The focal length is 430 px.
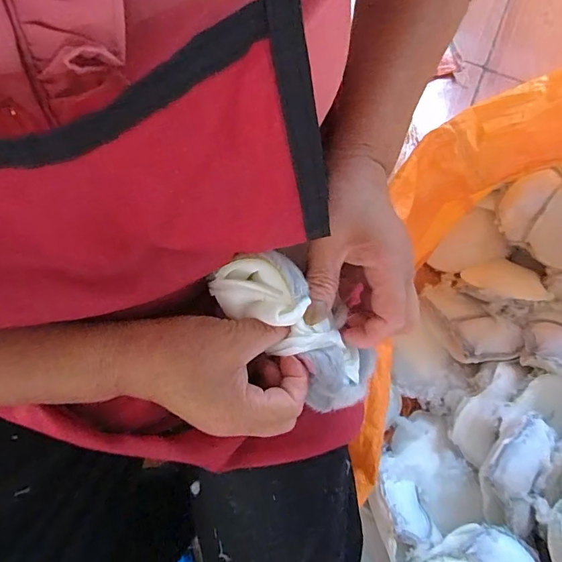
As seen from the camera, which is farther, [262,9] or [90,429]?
[90,429]

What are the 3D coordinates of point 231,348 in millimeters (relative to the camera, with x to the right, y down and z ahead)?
(-31, 42, 273)

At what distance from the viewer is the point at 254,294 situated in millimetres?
280

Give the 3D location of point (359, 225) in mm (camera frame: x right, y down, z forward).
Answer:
(51, -37, 285)

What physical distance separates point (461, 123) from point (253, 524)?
496 millimetres

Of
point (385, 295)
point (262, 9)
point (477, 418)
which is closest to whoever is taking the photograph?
point (262, 9)

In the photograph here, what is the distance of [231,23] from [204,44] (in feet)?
0.03

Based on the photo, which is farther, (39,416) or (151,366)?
(39,416)

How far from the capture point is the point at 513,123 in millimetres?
525

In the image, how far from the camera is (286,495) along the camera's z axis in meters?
0.34

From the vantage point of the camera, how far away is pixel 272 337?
0.29 m

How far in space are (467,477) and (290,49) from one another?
0.66 meters

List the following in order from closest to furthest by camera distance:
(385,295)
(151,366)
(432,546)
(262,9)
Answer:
(262,9) < (151,366) < (385,295) < (432,546)

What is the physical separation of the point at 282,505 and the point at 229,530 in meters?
0.04

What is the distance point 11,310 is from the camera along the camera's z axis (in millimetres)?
217

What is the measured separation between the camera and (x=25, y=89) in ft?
0.47

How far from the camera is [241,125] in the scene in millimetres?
169

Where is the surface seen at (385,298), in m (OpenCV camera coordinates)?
(0.069, 0.012, 0.285)

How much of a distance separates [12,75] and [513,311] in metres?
0.70

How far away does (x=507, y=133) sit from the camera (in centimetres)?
53.1

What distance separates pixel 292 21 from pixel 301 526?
0.33m

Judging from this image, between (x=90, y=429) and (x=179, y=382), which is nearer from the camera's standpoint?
(x=179, y=382)

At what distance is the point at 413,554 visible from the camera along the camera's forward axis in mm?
529
